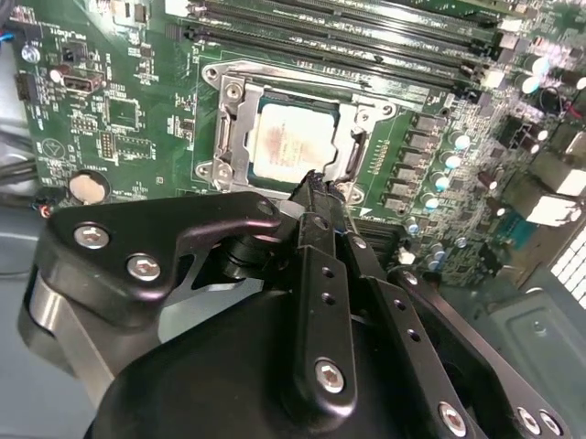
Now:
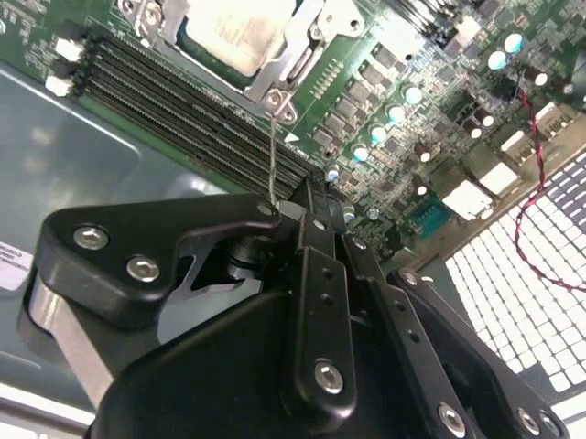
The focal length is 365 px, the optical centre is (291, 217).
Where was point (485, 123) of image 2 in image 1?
[541, 137]
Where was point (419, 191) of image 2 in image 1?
[499, 213]
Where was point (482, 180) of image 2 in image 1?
[558, 190]
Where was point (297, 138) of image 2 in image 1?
[369, 209]
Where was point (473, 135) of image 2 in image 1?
[533, 151]
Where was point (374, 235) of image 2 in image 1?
[469, 258]
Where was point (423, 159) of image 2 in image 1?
[492, 187]
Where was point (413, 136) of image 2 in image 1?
[473, 169]
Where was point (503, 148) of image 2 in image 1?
[568, 151]
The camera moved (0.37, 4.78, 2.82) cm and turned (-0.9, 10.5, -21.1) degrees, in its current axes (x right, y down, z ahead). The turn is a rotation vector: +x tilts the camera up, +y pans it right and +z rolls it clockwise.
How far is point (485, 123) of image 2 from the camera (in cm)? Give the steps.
Match in image 1: (541, 137)
Lens distortion: small
Without the rotation = (541, 137) rotated by (0.9, -10.5, 21.1) degrees = (466, 214)
Parallax in y = 214 - 123 = 91 px
Pixels from centre = 214 - 217 = -3 px
Depth = (focal length * move down - pixels from centre * move ahead) / parallax = (365 * 4.78 - (-3) * 2.82) / 91 = (1744.7 - (-8.46)) / 91 = 1753.16 / 91 = 19.3 cm
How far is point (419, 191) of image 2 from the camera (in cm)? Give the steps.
Match in image 1: (499, 213)
Lens distortion: small
Without the rotation = (499, 213) rotated by (0.9, -10.5, 21.1) degrees = (409, 266)
Parallax in y = 266 - 191 = 75 px
Pixels from centre = 266 - 217 = 49 px
Depth = (focal length * move down - pixels from centre * move ahead) / parallax = (365 * 4.78 - 49 * 2.82) / 75 = (1744.7 - 138.18) / 75 = 1606.52 / 75 = 21.4 cm
